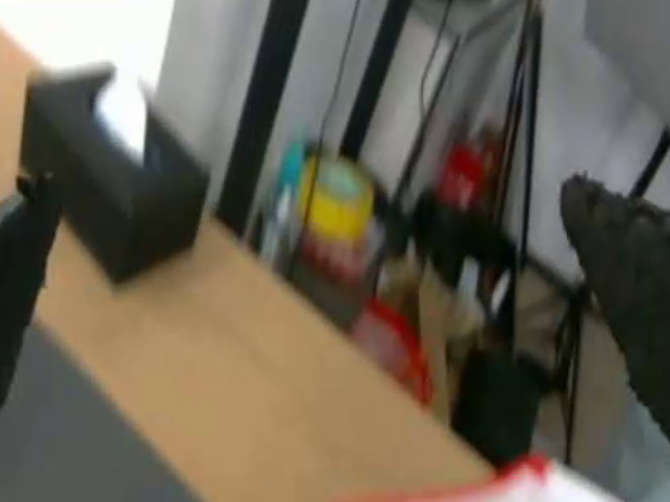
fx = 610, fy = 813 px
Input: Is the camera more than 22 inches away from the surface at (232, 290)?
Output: Yes.
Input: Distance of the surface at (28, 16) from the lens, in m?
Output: 0.880 meters.
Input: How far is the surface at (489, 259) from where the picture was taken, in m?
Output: 2.284 meters.
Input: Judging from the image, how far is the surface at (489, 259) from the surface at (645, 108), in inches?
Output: 37.1 inches.
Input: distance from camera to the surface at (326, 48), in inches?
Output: 44.2 inches.
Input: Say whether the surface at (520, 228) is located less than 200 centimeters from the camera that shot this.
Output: No.
